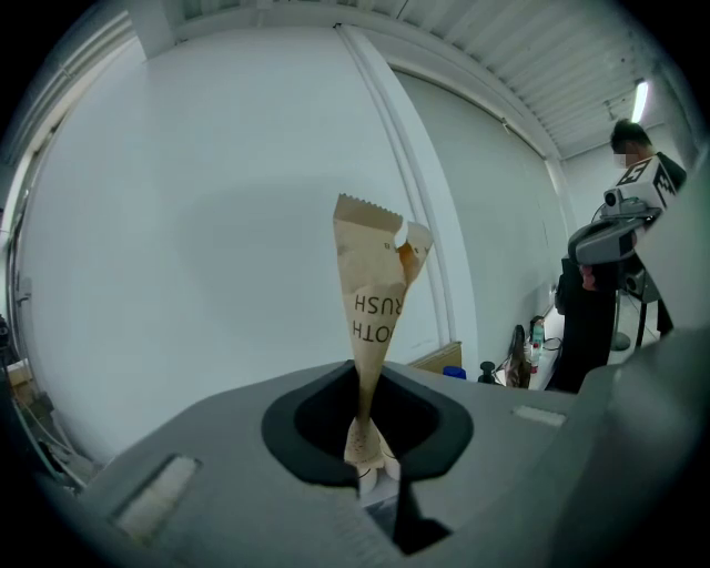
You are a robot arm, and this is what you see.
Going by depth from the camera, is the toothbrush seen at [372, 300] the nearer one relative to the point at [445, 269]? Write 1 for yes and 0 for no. 1
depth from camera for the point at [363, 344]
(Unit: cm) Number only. 8
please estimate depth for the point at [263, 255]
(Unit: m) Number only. 0.29
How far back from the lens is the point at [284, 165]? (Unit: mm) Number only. 303
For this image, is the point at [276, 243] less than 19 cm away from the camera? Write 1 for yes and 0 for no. 0
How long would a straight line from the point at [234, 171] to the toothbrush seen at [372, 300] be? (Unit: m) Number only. 0.41
